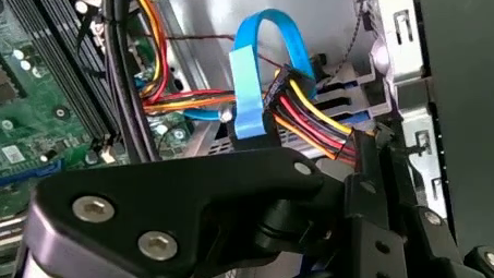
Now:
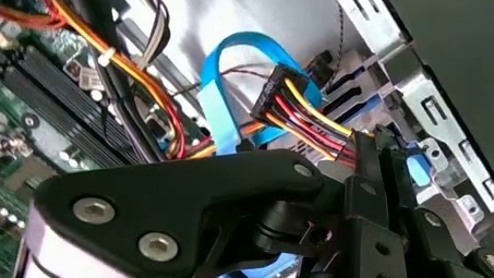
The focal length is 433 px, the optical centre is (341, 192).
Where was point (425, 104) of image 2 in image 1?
[418, 135]
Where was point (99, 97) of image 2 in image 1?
[84, 10]
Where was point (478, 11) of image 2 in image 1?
[491, 73]
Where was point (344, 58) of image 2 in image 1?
[342, 67]
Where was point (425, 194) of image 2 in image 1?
hidden
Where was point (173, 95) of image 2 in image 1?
[165, 38]
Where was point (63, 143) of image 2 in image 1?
[22, 39]
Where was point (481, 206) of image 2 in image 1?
hidden
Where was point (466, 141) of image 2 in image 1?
[439, 179]
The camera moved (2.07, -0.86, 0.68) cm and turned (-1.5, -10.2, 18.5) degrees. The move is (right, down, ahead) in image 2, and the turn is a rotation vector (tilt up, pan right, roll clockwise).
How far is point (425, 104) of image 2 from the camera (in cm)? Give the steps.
Same point in image 1: (418, 135)
Lens distortion: small
Corrected for the turn = (418, 135) rotated by (1.5, 10.2, -18.5) degrees = (475, 85)
Disparity in x = 475 - 425 = 50 px
Pixels from centre = 475 - 341 = 134 px
Depth = (focal length × move right - pixels from centre × move ahead) / disparity = (433 × 2.07 - 134 × 0.68) / 50 = (896.31 - 91.12) / 50 = 805.19 / 50 = 16.1 cm
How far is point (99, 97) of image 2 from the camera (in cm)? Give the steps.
Same point in image 1: (84, 10)
Lens distortion: small
Corrected for the turn = (84, 10) rotated by (1.5, 10.2, -18.5) degrees = (136, 86)
Disparity in x = 136 - 99 = 37 px
Pixels from centre = 136 - 341 = -205 px
Depth = (focal length × move right - pixels from centre × move ahead) / disparity = (433 × 2.07 - (-205) × 0.68) / 37 = (896.31 - (-139.4)) / 37 = 1035.71 / 37 = 28.0 cm
